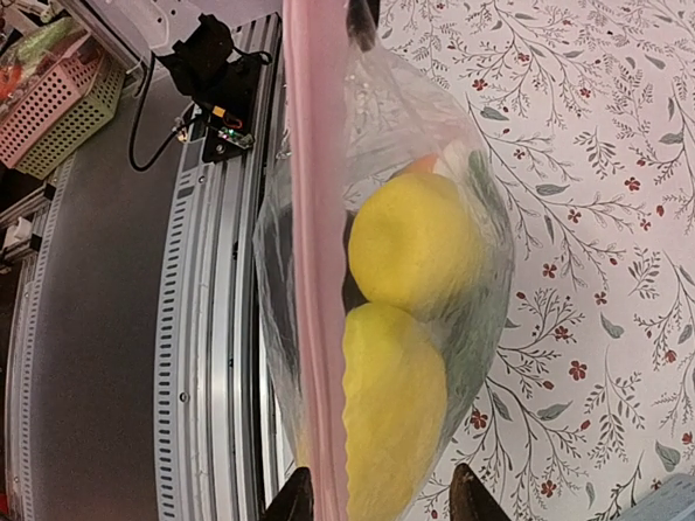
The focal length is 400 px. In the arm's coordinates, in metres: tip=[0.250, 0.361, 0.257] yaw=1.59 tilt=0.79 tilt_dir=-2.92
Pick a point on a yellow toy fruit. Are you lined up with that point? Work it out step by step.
Yellow toy fruit: pixel (395, 376)
Spot straight below the gripper: (412, 455)
Offset right in the picture ≈ -0.003 m
Offset up in the picture ≈ 0.032 m
Picture right, in the arm's axes = (cos(yaw), sin(yaw)) = (cos(1.59), sin(1.59)) = (-0.019, 1.000)
Picture up, in the arm's axes = (-sin(yaw), cos(yaw)) = (-1.000, -0.019)
Move = offset right × picture right + offset up × picture up = -0.003 × (-0.019, 1.000) + 0.032 × (-1.000, -0.019) = (-0.032, -0.004) m
Target = tip + move = (0.250, 0.361) + (-0.032, -0.004) = (0.218, 0.357) m
Distance to move = √((-0.032)² + (-0.004)²) = 0.032 m
Lined up (within 0.02 m)? 0.032 ≥ 0.02, so no
